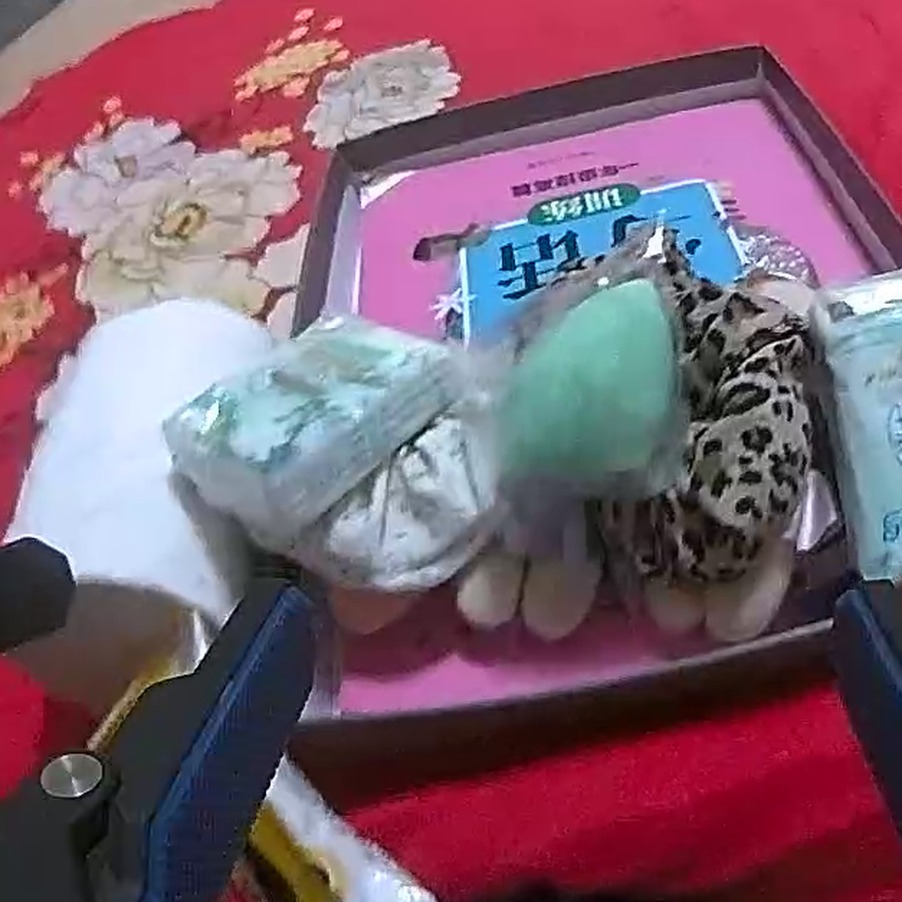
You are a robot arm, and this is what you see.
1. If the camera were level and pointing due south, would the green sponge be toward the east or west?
West.
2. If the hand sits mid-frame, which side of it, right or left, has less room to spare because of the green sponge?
Right.
